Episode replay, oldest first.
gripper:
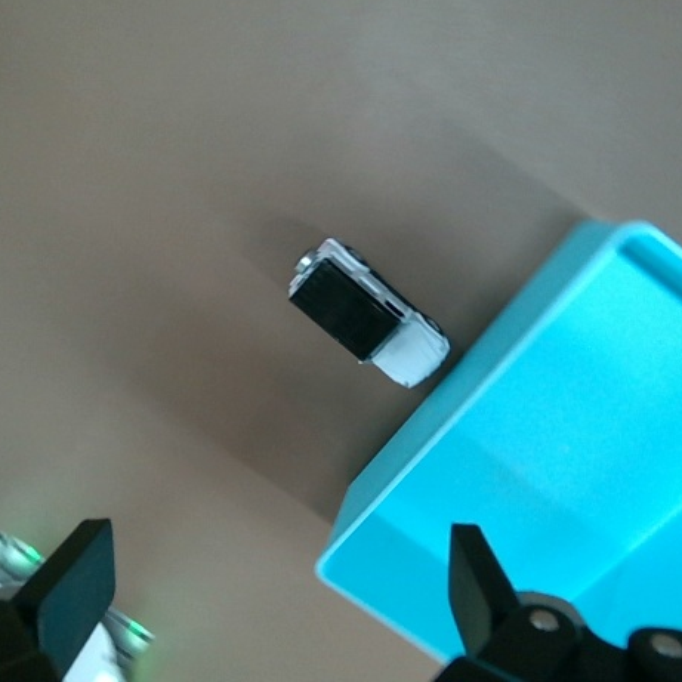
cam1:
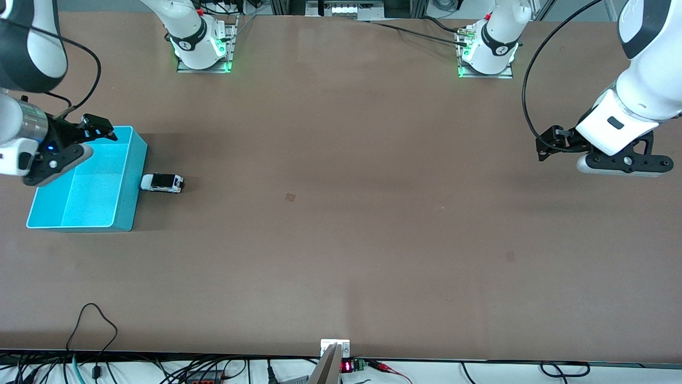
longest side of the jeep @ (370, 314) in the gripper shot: 12.9 cm
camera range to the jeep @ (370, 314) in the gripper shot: 39.9 cm
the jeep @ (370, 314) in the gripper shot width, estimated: 5.3 cm
